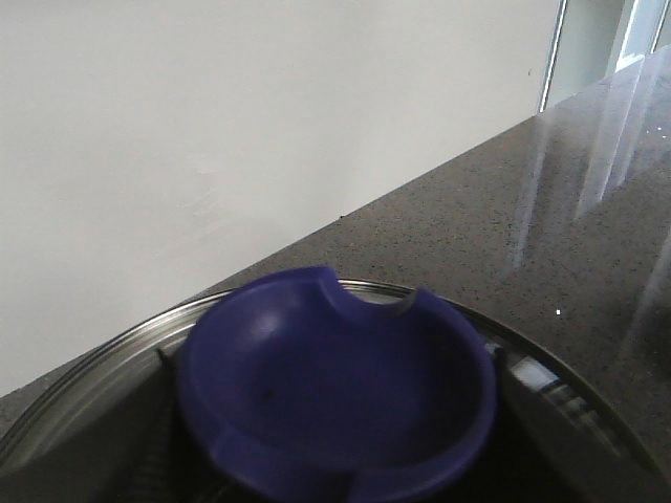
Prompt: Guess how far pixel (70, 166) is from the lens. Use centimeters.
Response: It's about 31.4 centimeters away.

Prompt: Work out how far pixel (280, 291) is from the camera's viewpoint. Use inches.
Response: It's 5.1 inches away.

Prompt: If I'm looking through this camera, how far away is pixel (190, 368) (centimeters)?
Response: I'd say 10.1 centimeters.

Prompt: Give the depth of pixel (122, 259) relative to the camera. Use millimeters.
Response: Pixel (122, 259) sits about 363 millimeters away.

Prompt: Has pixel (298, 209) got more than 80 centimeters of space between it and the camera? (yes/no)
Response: no

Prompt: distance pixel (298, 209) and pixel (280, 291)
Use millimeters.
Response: Best guess: 334 millimeters.

